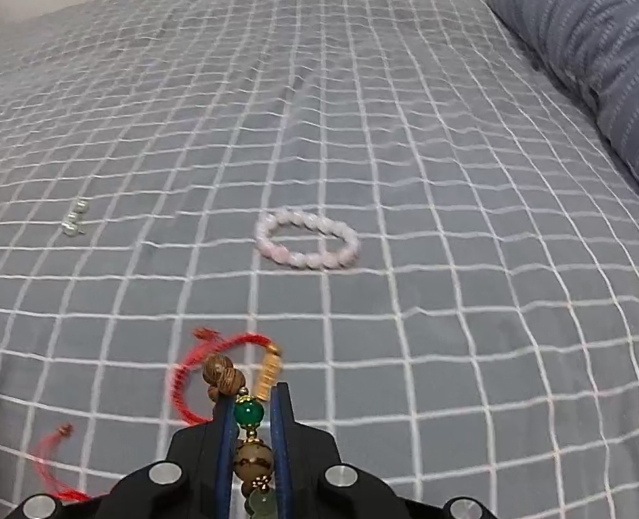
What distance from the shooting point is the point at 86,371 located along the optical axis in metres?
0.229

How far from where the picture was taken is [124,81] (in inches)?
22.52

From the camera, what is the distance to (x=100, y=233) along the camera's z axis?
321mm

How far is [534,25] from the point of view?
588 mm

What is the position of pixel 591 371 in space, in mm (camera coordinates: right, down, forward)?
(201, 73, 238)

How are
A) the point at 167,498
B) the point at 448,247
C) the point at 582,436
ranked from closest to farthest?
the point at 167,498 < the point at 582,436 < the point at 448,247

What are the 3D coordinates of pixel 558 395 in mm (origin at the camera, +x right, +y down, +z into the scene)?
(165, 85, 228)

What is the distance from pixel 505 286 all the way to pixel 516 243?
5.3cm

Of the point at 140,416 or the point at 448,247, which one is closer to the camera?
the point at 140,416

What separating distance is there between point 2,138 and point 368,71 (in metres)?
0.588

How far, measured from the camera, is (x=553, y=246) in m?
0.315

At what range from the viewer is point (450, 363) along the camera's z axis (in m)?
0.245

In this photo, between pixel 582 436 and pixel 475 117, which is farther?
pixel 475 117

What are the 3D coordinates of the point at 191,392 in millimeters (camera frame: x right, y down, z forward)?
(-76, 79, 225)

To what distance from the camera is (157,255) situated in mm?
301

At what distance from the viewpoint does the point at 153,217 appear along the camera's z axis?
0.334 metres

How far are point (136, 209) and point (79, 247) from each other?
0.063m

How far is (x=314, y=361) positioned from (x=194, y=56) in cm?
59.8

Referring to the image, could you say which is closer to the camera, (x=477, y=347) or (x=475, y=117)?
(x=477, y=347)

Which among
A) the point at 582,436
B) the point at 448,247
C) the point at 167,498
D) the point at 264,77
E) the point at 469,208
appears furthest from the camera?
the point at 264,77

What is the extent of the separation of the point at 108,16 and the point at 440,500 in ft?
3.631

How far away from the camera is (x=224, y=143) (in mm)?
419

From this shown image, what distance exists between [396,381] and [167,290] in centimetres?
17.0
